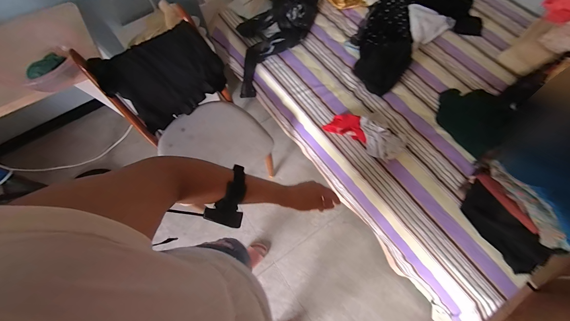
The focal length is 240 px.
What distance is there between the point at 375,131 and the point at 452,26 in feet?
2.659

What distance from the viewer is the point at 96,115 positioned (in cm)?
165.1

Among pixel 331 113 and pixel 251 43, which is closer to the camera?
pixel 331 113

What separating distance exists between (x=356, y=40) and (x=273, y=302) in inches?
57.31

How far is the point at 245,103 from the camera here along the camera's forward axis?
1.717m

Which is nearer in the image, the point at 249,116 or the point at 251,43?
the point at 249,116

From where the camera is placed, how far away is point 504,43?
1.304 metres

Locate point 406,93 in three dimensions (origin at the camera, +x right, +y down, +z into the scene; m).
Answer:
(0.603, -0.330, 1.192)

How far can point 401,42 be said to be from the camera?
1135 millimetres

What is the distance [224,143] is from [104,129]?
1110 mm

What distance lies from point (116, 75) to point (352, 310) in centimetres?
148.8

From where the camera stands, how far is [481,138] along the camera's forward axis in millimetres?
1045

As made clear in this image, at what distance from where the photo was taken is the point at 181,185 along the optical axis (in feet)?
1.254

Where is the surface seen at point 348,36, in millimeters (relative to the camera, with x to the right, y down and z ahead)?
(356, -699, 1351)

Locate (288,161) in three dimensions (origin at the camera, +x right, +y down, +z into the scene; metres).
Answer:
(0.024, 0.006, 1.539)

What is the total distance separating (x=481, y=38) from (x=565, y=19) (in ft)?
1.230

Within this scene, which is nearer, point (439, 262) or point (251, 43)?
point (439, 262)

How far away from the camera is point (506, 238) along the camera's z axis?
0.877m

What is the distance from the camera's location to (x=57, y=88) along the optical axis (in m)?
0.944

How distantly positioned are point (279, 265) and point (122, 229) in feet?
4.054

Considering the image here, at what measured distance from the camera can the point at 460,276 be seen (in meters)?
0.913
